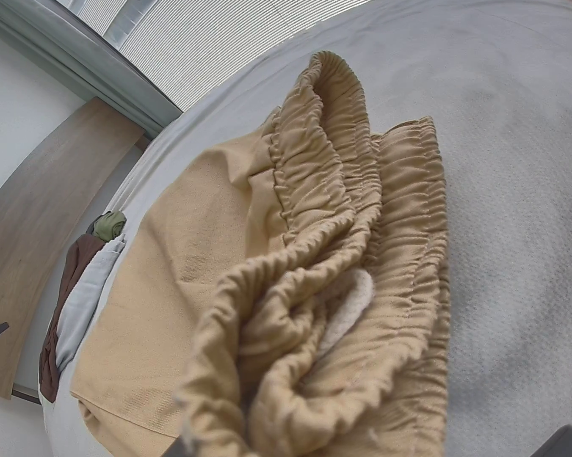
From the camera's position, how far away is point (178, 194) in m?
0.188

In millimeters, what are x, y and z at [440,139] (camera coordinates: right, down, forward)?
(89, -53, 110)

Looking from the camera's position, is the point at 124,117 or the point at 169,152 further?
the point at 124,117

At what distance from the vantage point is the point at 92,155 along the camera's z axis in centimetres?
84.3

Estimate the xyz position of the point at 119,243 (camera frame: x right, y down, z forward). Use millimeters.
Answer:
(-313, 20, 346)

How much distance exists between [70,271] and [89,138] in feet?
2.908

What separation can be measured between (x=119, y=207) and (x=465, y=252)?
80.7 centimetres

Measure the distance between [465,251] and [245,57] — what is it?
1.253 meters

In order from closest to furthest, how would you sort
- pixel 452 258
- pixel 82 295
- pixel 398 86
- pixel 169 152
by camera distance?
pixel 452 258 < pixel 398 86 < pixel 82 295 < pixel 169 152

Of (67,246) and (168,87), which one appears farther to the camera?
(168,87)

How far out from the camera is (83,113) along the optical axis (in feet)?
2.727

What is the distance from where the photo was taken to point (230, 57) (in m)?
0.941

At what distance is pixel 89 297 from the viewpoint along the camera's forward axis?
29.2cm

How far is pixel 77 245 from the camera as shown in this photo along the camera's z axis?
16.05 inches

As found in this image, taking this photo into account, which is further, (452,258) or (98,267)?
(98,267)

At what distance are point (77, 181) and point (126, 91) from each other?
0.565 m

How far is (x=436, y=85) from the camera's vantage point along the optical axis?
0.129m

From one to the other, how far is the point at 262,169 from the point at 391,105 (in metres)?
0.107

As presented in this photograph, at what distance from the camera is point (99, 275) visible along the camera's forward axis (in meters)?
0.309

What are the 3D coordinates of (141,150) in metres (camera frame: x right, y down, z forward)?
(-0.839, -0.485, 1.115)

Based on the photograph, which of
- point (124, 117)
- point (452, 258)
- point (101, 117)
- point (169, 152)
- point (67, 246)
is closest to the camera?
point (452, 258)

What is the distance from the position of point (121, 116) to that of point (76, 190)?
0.571 meters

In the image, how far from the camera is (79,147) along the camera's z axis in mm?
794
